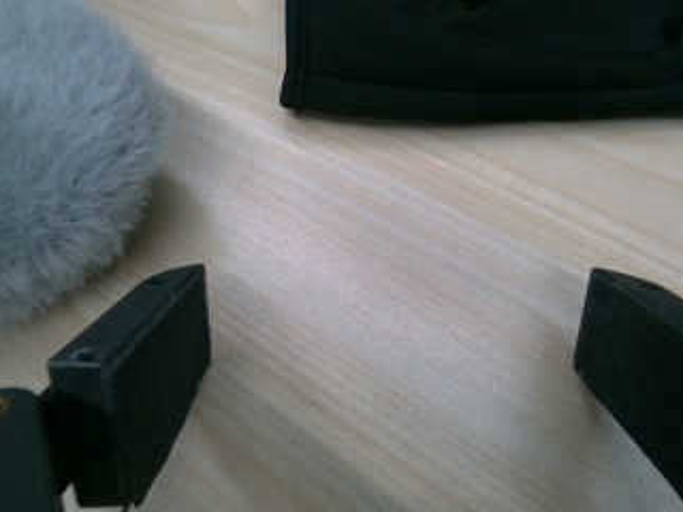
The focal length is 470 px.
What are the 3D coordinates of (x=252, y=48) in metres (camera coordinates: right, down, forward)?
(-0.030, -0.070, 0.155)

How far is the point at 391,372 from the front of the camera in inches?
4.07

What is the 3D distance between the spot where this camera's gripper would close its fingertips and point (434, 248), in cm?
1.7

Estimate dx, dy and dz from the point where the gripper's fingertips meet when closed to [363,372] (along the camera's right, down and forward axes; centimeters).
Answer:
(-0.5, 2.0, -0.9)

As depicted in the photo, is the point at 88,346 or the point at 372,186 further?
the point at 372,186

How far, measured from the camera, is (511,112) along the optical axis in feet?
0.439

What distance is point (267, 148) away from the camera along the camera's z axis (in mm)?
134

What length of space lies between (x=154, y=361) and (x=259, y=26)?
131 mm

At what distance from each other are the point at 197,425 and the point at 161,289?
0.037m

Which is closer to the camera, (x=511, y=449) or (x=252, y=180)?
(x=511, y=449)

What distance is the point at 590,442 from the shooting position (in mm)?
95

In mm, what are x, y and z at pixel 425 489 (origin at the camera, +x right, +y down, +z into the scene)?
(17, 47, 92)

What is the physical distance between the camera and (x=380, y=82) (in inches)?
5.05

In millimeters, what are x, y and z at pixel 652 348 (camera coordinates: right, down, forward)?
(44, 13, 65)

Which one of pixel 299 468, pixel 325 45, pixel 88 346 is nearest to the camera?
pixel 88 346

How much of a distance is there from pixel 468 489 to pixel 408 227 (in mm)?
62

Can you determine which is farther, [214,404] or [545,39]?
[545,39]

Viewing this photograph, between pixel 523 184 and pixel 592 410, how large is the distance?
0.197 feet

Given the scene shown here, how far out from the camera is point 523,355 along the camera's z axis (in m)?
0.105

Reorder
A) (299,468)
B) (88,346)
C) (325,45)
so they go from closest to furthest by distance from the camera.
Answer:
(88,346) < (299,468) < (325,45)

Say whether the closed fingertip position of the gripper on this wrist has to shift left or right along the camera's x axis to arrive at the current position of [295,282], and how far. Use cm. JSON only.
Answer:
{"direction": "left", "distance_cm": 2.1}

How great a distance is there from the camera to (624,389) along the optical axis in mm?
72

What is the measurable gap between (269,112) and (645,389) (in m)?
0.118

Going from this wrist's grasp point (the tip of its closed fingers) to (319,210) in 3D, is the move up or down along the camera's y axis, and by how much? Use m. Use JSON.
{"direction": "up", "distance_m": 0.019}

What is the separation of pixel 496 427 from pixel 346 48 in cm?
10.1

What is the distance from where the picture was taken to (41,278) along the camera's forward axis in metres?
0.109

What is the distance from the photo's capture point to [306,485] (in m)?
0.093
